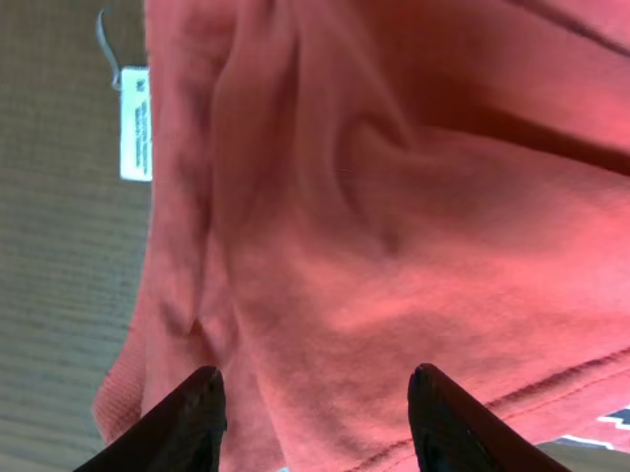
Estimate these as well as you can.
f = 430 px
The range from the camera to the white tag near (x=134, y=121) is 0.125 meters.
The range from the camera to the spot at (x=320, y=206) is 0.122 meters.
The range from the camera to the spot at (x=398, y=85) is 0.117 meters.
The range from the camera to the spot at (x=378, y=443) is 0.141 meters.
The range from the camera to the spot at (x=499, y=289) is 0.127 meters.
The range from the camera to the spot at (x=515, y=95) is 0.119 meters.
